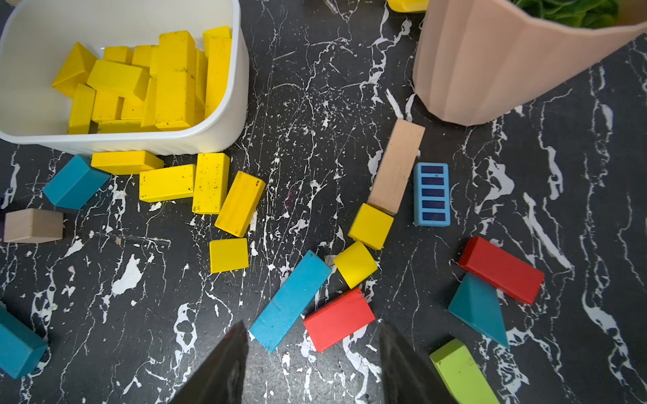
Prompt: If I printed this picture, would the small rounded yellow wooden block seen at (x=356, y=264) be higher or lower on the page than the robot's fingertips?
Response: Higher.

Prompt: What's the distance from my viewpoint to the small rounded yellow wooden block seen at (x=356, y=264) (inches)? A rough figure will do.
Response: Roughly 8 in.

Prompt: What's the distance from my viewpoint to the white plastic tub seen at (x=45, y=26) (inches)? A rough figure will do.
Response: Roughly 9 in.

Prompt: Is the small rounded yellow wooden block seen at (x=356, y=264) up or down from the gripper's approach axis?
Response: Down.

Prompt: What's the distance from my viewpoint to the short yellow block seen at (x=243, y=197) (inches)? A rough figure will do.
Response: Roughly 9 in.

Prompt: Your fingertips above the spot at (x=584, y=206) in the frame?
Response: No.

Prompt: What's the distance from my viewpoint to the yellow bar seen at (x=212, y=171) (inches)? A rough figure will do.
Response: Roughly 9 in.

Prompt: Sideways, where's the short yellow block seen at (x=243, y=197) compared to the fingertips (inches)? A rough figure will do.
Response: Left: 3 in.

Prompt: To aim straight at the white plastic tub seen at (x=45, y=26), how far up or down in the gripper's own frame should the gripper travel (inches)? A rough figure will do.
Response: Up: 5 in.

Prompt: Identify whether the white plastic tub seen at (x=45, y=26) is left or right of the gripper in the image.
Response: Left.

